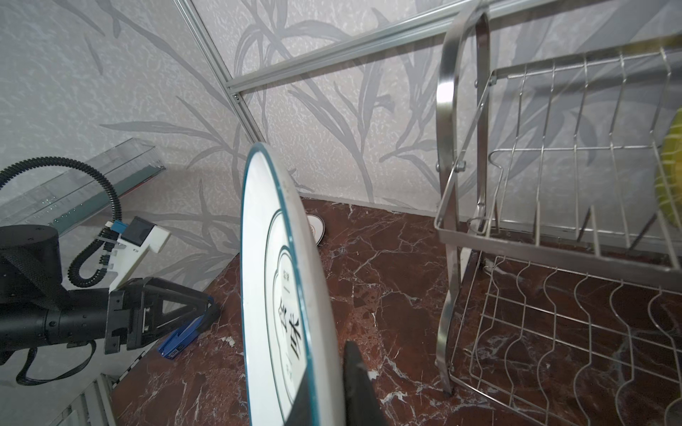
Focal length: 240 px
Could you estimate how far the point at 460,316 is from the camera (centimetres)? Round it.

42

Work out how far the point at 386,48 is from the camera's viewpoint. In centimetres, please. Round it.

43

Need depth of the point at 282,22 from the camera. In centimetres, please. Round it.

54

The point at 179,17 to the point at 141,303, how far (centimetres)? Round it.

72

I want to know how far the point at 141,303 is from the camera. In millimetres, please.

293

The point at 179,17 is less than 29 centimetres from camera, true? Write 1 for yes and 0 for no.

0

